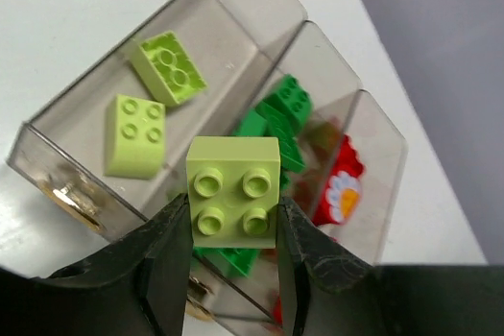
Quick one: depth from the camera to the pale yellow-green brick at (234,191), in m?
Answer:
0.133 m
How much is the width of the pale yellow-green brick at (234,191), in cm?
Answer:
3.2 cm
